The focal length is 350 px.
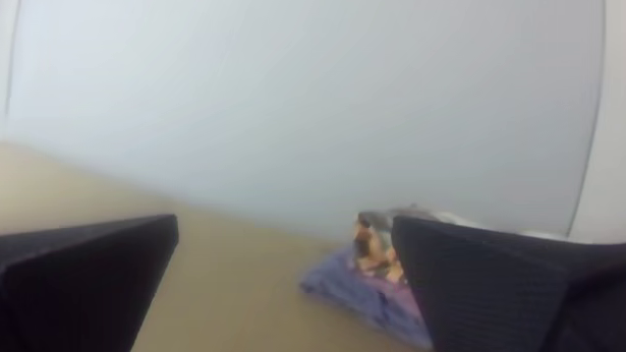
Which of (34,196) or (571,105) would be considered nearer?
(34,196)

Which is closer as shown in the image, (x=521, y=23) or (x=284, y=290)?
(x=284, y=290)

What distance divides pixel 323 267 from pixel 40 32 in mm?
1192

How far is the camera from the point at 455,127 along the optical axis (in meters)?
0.70

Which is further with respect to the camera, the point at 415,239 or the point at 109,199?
the point at 109,199

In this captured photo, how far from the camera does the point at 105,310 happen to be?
0.06 m

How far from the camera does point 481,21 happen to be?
641mm

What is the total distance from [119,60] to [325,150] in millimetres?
604

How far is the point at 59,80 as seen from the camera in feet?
2.83

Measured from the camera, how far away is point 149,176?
84.2 centimetres

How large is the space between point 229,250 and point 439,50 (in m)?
0.56

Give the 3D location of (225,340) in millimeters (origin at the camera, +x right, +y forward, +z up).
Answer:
(-83, 312, -165)

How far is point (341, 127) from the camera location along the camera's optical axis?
2.414ft

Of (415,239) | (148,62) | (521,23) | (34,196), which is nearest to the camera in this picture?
(415,239)

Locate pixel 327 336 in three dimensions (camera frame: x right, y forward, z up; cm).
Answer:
(1.7, 34.8, -17.2)

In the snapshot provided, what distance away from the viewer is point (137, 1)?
764 mm

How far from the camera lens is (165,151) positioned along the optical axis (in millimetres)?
819

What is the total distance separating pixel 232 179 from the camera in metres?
0.80

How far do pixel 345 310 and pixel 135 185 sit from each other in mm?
703

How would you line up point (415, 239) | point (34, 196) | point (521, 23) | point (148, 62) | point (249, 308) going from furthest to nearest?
point (148, 62)
point (521, 23)
point (34, 196)
point (249, 308)
point (415, 239)

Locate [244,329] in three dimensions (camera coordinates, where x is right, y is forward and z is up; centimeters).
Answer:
(-6.8, 33.6, -16.1)

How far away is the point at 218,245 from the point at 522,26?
755 mm

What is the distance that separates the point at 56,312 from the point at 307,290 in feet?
1.25
